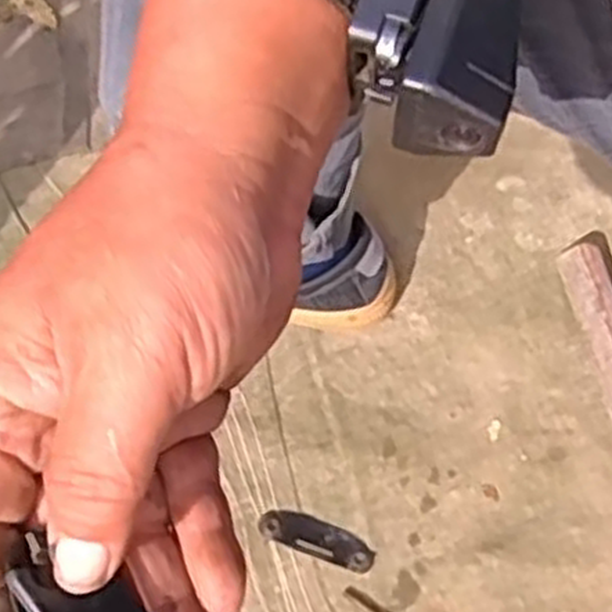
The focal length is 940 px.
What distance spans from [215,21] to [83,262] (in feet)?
0.24

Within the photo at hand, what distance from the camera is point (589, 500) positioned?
72.3 cm

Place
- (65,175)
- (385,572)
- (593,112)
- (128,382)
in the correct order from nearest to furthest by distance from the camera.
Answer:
(128,382), (593,112), (385,572), (65,175)

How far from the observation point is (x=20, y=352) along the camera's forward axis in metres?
0.22

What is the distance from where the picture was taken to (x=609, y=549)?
70.5 centimetres

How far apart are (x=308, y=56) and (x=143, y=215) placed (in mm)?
66

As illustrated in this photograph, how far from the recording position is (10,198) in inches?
31.42

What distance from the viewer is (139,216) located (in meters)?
0.22

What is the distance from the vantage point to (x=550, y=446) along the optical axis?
740 mm

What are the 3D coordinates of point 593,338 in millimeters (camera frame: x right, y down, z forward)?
(227, 26, 754)

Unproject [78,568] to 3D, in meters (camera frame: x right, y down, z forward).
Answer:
(-0.056, 0.064, 0.225)

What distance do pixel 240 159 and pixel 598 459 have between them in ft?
1.90

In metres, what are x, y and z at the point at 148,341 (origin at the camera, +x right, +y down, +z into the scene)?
(-0.036, 0.008, 0.213)

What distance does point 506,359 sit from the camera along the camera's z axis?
77.2 centimetres

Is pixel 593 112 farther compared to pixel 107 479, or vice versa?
pixel 593 112

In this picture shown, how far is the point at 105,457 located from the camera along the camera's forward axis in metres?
0.21

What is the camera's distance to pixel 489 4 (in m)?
0.26

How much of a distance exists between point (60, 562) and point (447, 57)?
0.538 ft

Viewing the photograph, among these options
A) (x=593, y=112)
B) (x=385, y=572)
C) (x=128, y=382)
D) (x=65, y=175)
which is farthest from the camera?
(x=65, y=175)

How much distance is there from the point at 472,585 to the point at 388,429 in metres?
0.13

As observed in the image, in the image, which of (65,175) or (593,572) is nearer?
(593,572)
